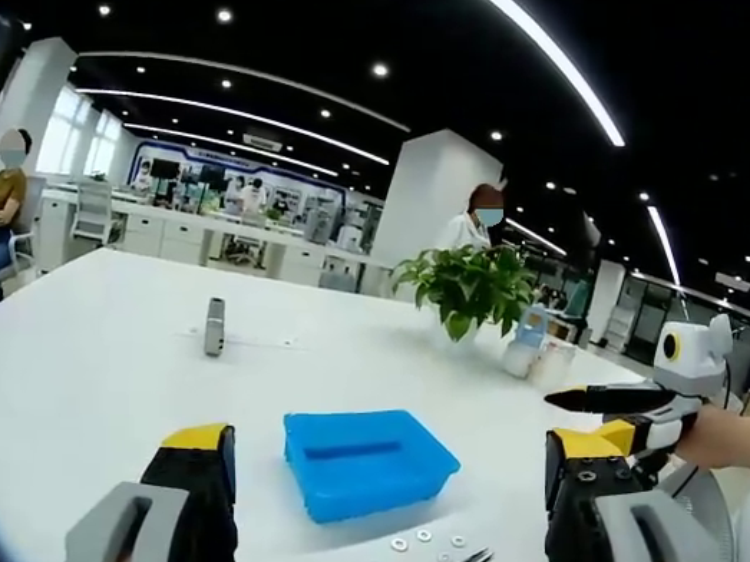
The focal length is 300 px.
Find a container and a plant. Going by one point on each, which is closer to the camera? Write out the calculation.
Container: at (363, 463), depth ≈ 31.4 cm
Plant: at (478, 286), depth ≈ 72.8 cm
Comparison: 31.4 < 72.8
Closer to the camera: container
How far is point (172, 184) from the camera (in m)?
3.697
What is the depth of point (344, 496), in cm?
20.9
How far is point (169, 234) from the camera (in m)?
1.908
